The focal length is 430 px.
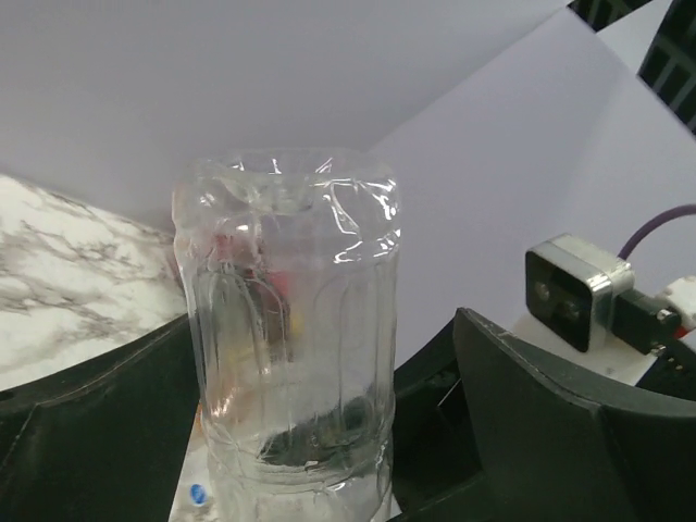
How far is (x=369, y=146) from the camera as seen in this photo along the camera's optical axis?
0.967 metres

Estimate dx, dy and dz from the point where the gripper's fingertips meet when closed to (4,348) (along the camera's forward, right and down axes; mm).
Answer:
(286, -351, 66)

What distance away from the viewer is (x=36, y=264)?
20.94 inches

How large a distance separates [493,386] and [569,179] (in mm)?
813

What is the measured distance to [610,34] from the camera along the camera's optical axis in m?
1.147

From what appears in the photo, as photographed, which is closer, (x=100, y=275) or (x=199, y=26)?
(x=199, y=26)

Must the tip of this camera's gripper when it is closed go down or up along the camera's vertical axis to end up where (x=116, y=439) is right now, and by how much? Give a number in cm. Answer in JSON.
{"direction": "down", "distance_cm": 1.8}

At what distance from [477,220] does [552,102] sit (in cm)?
27.0

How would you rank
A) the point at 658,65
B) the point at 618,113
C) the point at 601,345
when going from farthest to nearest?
the point at 658,65 > the point at 618,113 > the point at 601,345

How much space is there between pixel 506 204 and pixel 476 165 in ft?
0.343

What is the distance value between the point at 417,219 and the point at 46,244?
657 mm

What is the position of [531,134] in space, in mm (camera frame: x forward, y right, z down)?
(842, 359, -262)

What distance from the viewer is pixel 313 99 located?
75.7 centimetres

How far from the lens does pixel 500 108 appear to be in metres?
0.872

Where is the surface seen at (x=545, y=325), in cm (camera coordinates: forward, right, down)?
(20.5, 9.4, 2.9)

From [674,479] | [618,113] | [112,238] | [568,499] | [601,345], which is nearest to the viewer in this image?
[674,479]

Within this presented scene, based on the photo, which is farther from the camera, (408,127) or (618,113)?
(408,127)

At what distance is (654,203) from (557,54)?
1.136 feet

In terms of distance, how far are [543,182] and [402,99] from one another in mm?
328

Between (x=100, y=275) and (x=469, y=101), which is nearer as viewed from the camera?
(x=100, y=275)

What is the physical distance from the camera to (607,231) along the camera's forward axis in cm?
76.3

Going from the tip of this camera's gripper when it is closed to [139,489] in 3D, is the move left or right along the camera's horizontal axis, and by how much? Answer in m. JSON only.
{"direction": "left", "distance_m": 0.043}

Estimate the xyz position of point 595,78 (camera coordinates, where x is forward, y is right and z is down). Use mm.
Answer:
(802, 465, -357)

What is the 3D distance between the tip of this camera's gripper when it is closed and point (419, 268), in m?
0.763

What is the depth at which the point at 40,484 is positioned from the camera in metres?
0.068

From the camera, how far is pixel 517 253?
2.705 ft

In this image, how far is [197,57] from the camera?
0.581 meters
